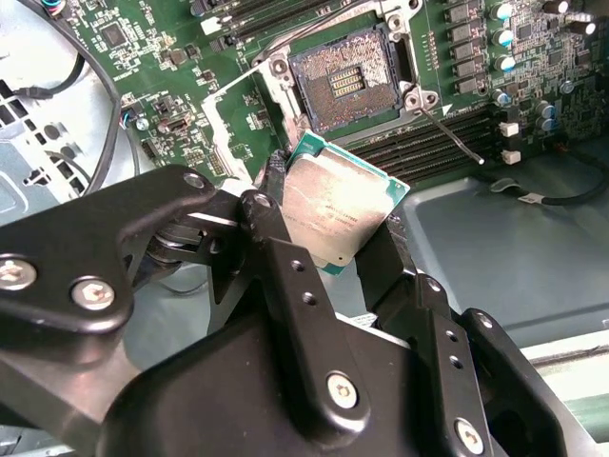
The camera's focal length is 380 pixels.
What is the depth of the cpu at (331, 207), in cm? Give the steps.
Real size ≈ 4.0 cm
Endpoints: (285, 181), (373, 232)
Size in the image = √((373 - 285)² + (232 - 181)²) = 102 px
Distance = focal length × real size / size in the image = 380 × 4.0 / 102 = 14.9 cm
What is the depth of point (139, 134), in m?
0.252
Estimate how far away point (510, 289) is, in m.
0.186
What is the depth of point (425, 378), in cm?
8.1
